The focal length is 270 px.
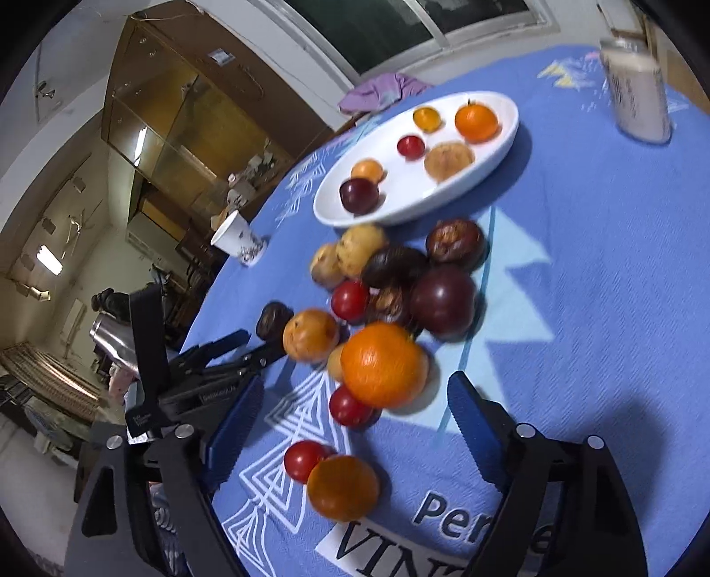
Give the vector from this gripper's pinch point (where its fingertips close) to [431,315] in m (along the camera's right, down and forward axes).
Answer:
(0.038, -0.030, 0.010)

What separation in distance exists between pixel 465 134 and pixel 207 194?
1.925 m

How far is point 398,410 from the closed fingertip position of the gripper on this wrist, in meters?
0.041

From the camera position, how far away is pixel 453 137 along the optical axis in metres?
0.263

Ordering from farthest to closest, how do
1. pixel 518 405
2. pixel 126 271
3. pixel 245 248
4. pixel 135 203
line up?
pixel 126 271
pixel 135 203
pixel 245 248
pixel 518 405

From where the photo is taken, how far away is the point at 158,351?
0.547 ft

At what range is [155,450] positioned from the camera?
58 mm

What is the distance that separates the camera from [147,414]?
0.490ft

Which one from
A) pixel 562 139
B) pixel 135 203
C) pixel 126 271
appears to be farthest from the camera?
pixel 126 271

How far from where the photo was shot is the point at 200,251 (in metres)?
1.781

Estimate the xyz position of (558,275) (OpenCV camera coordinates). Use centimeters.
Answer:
(11.7, -1.6, 12.6)

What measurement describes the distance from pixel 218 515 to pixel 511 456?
0.269 m

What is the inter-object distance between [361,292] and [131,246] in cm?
498.5

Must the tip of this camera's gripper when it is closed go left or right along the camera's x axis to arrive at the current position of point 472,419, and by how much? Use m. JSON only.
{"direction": "right", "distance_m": 0.039}

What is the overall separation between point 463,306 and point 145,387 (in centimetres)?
22.5

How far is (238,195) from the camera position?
132.9cm

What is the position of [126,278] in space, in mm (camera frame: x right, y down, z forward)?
(-3772, -389, 3284)

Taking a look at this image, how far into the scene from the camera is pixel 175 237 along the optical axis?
12.198 ft

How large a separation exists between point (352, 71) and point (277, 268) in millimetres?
1447

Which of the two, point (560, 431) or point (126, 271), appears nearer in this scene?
point (560, 431)

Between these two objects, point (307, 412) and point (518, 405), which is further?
point (307, 412)

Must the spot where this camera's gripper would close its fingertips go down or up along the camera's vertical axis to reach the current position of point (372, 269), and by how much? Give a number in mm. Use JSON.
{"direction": "up", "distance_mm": 58}

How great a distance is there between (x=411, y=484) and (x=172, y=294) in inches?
149.89

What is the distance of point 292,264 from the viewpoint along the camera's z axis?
34.5 centimetres

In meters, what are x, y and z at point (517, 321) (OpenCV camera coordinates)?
(0.088, 0.010, 0.131)

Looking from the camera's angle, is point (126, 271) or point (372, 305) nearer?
point (372, 305)

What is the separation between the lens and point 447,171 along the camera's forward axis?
0.190 m
